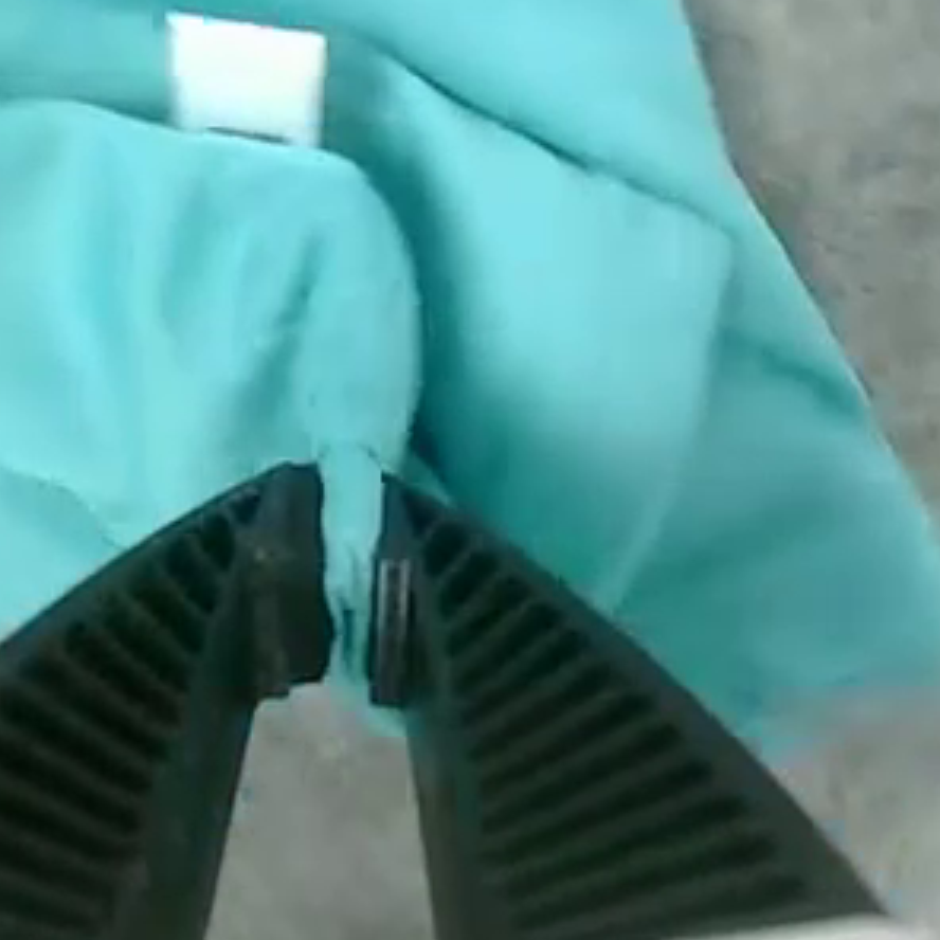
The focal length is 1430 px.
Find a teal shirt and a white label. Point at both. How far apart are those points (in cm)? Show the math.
Teal shirt: pixel (23, 93), depth ≈ 14.8 cm
White label: pixel (249, 77), depth ≈ 14.9 cm
Offset in the image plane ≈ 2.3 cm
Depth offset = 14.9 - 14.8 = 0.1 cm
Straight-line distance = √(offset in the image plane² + depth offset²) = √(2.3² + 0.1²) = 2.3 cm
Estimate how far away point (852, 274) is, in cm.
21.0
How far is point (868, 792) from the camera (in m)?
0.235
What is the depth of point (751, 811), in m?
0.090
